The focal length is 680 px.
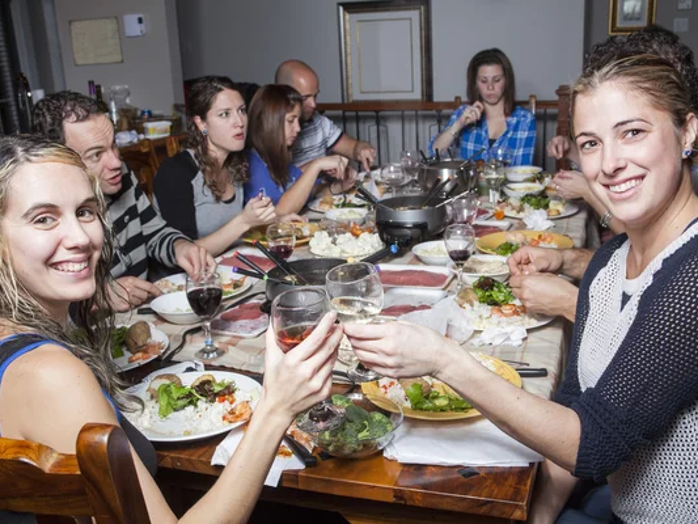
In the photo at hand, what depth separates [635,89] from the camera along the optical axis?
3.86ft

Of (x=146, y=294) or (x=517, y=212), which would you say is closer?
(x=146, y=294)

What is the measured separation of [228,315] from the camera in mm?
1850

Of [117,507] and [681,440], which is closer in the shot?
[117,507]

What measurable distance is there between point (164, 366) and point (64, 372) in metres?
0.64

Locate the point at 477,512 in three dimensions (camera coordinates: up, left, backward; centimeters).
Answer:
(-40, -20, -107)

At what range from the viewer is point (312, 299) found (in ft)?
3.55

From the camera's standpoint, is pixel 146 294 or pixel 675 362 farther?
pixel 146 294

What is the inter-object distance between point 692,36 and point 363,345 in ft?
19.9

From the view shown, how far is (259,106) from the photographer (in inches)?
130

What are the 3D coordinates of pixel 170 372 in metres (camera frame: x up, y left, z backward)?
(-0.25, 0.40, -1.52)

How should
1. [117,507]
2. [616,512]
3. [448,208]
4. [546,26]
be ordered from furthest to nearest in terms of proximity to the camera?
[546,26] → [448,208] → [616,512] → [117,507]

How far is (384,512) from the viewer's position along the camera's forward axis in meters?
1.19

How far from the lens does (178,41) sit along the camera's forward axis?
237 inches

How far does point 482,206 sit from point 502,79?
1.68 metres

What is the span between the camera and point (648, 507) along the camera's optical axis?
3.96 feet

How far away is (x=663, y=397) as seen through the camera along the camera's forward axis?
1.06 metres

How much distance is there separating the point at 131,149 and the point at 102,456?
3.16 m

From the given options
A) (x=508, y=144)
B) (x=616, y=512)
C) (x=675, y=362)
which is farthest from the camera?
(x=508, y=144)

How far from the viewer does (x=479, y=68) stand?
4431 millimetres

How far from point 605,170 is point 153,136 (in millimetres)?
4600

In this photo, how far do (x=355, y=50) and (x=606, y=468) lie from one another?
17.7ft

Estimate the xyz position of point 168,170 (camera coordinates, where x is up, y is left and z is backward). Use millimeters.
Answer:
(387, 768, -2874)
